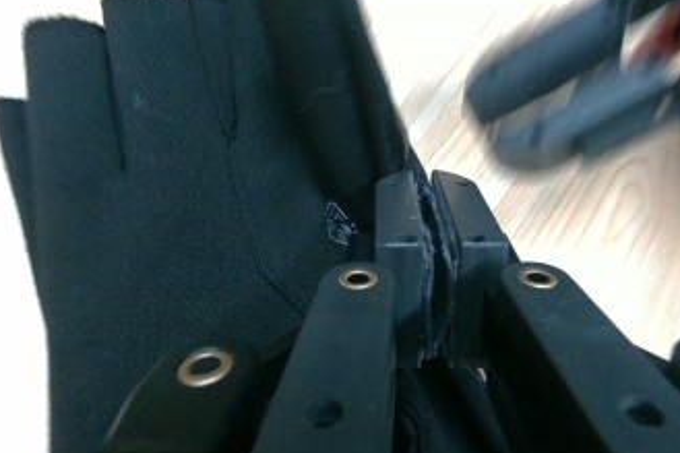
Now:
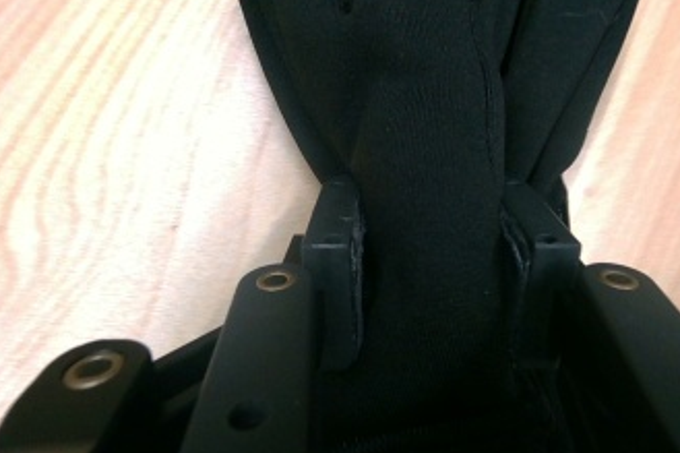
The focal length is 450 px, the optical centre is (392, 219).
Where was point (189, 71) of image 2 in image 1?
out of view
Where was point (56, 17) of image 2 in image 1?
out of view
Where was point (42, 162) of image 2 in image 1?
out of view
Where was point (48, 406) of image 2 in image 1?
on the gripper
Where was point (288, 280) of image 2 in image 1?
on the gripper
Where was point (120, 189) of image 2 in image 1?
out of view
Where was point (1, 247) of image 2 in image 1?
out of view
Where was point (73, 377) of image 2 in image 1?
on the gripper
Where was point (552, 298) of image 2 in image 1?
on the gripper
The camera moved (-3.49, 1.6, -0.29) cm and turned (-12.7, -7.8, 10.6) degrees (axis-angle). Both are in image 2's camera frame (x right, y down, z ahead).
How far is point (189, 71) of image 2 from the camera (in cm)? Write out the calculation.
Same point in image 1: out of view, so can't triangulate
Depth: about 12.0 cm
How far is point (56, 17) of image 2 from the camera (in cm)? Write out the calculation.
Same point in image 1: out of view, so can't triangulate
Depth: about 11.9 cm
